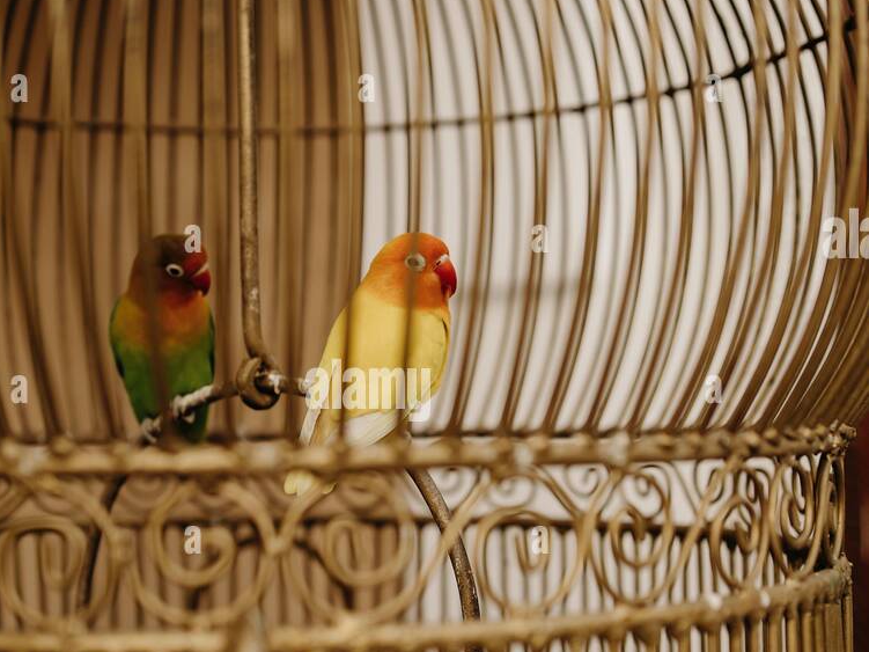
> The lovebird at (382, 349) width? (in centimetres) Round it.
6 cm
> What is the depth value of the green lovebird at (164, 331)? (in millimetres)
810 mm
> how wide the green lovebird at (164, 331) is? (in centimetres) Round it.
5 cm
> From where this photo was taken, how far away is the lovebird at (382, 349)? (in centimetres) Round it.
72 cm
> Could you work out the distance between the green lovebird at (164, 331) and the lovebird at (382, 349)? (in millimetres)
144 mm
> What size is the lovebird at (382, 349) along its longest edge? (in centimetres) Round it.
13 cm
